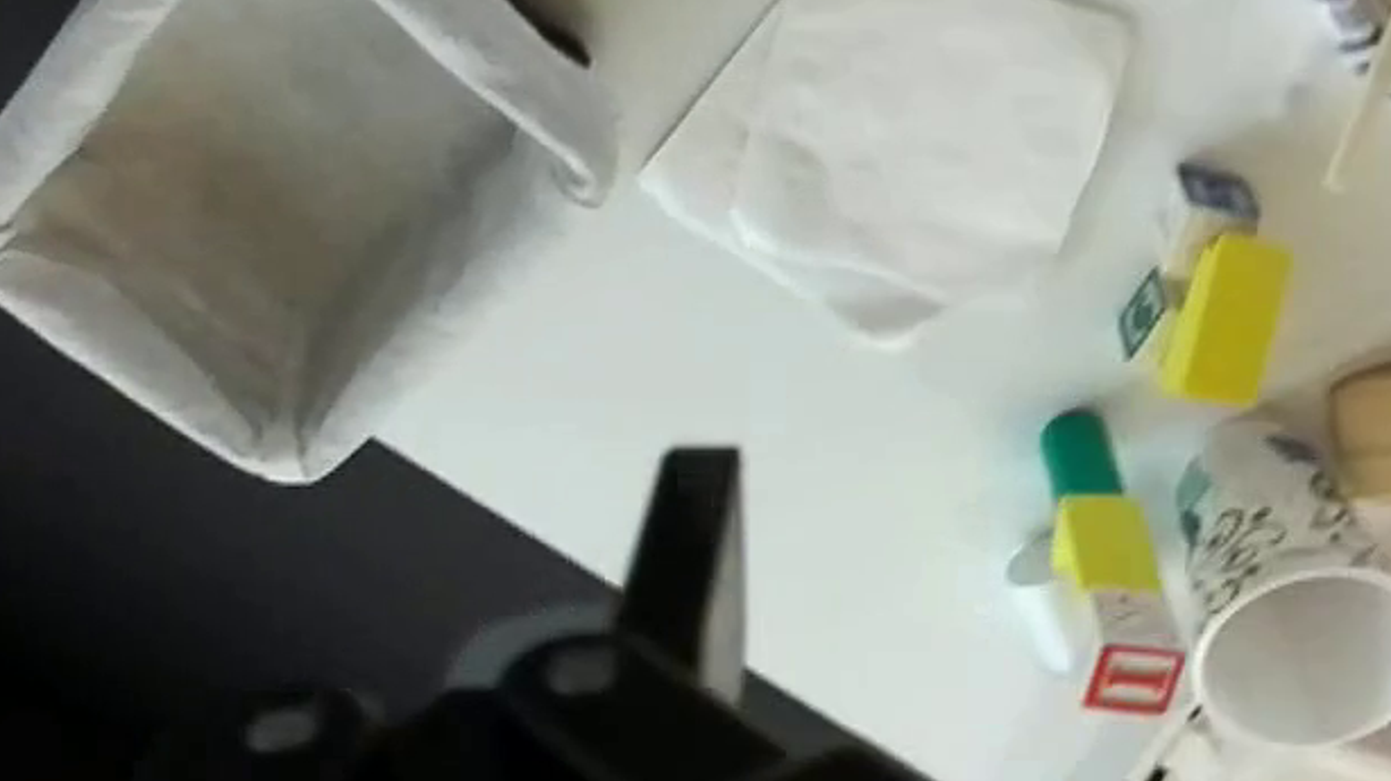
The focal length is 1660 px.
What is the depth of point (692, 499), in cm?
14.4
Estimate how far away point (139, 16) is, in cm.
48.8
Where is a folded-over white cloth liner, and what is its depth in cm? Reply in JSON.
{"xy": [300, 136], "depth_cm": 58.3}
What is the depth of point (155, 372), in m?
0.553
